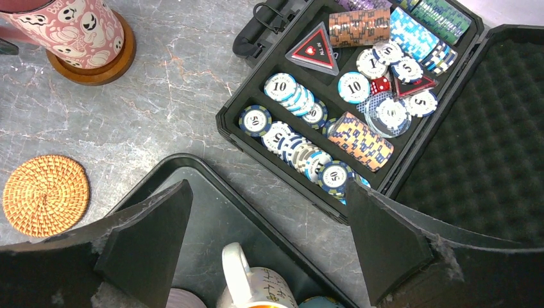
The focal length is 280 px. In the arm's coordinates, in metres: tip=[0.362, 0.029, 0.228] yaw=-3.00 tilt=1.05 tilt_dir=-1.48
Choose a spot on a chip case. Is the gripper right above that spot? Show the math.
Chip case: pixel (487, 129)
Spot straight below the gripper: (252, 194)
Offset right in the image ≈ 0.273 m
Offset up in the image ≈ 0.075 m
Image right, in the arm's axes = (cos(yaw), sin(yaw)) = (cos(-3.00), sin(-3.00)) = (-0.990, -0.141)
Image up, in the arm's axes = (-sin(yaw), cos(yaw)) = (0.141, -0.990)
Move = offset right × image right + offset up × image up = 0.273 × (-0.990, -0.141) + 0.075 × (0.141, -0.990) = (-0.260, -0.113) m
Goal = tip + move = (0.362, 0.029) + (-0.260, -0.113) = (0.102, -0.084) m
Length of the move = √((-0.260)² + (-0.113)²) = 0.283 m
Lined up (within 0.02 m)? 0.283 ≥ 0.02, so no
